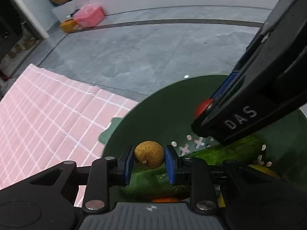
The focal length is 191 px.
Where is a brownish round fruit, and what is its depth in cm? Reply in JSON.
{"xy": [149, 154], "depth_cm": 14.3}
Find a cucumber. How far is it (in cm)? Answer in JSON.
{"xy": [233, 149], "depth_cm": 17.2}
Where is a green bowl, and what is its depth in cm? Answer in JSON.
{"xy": [297, 146], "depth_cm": 12.3}
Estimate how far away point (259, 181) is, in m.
0.076
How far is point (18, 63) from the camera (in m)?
2.563
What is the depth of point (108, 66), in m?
1.237
